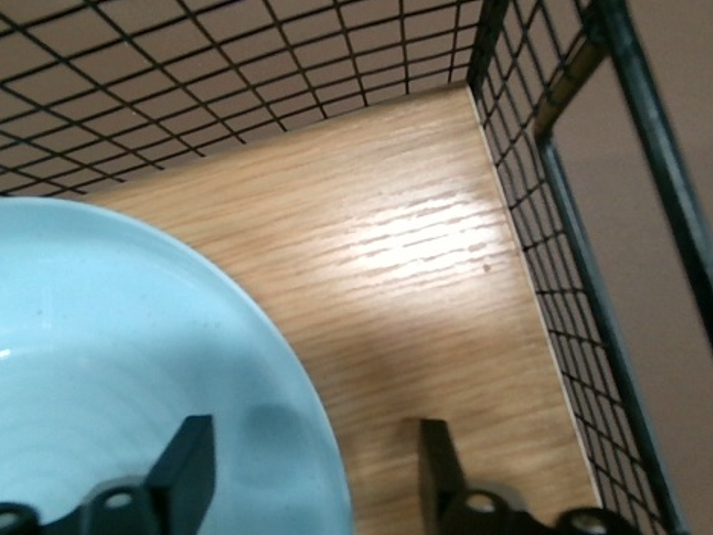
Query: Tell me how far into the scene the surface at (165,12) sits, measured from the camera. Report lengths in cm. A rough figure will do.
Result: 35
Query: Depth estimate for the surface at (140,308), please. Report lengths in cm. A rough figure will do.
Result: 17
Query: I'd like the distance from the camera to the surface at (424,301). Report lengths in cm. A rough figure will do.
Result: 17
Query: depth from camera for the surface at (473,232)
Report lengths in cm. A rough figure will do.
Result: 17
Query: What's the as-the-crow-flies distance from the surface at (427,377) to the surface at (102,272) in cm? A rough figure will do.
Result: 10
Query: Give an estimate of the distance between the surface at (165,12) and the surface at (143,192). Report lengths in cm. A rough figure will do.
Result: 22
